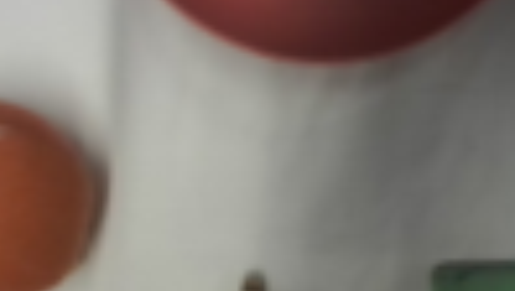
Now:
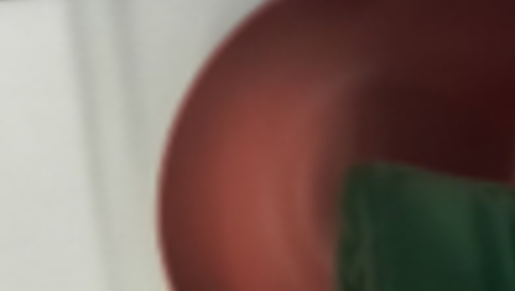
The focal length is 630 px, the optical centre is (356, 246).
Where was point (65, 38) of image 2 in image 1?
out of view
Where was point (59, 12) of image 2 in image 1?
out of view
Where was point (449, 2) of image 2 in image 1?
out of view
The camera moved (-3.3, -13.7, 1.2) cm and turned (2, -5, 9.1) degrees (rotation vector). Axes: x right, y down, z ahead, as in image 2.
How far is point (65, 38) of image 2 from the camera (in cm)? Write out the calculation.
In image 1: out of view, so can't triangulate
Depth by eye ~ 27.0 cm
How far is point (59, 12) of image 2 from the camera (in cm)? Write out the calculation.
In image 1: out of view, so can't triangulate
Depth by eye ~ 26.8 cm
